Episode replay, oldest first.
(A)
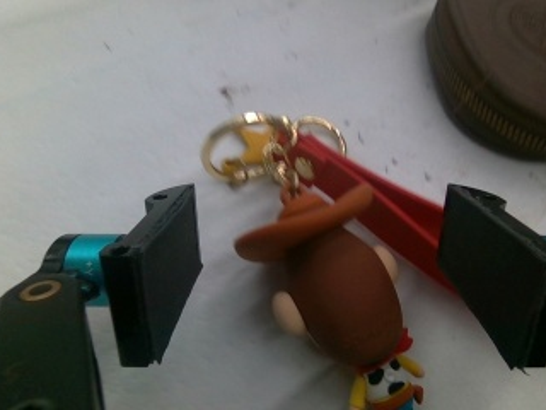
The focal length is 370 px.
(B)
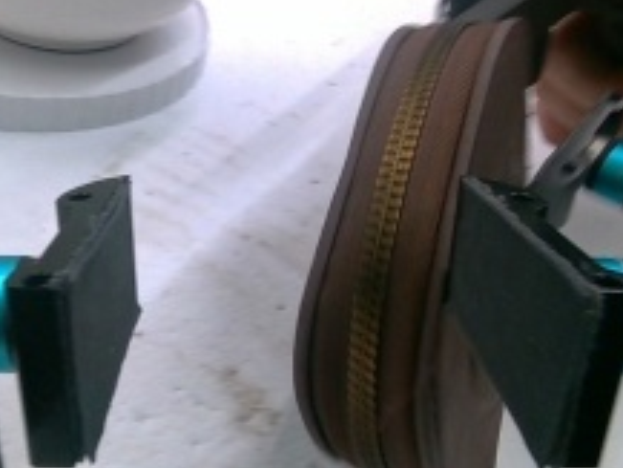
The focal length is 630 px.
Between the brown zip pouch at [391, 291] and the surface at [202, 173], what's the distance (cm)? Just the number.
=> 13.3
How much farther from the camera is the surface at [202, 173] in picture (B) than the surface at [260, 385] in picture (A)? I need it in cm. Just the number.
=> 13.7
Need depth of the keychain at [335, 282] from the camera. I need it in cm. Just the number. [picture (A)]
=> 9.0
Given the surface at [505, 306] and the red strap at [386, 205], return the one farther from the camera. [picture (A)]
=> red strap at [386, 205]
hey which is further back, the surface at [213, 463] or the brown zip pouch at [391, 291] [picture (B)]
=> surface at [213, 463]
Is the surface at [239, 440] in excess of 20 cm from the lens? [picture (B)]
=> No.
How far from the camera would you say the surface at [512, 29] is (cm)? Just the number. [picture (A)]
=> 15.6
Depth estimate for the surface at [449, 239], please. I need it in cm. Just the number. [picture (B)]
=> 11.1
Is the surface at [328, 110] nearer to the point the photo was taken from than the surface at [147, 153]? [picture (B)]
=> No.
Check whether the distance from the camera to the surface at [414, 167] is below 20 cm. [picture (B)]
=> Yes.
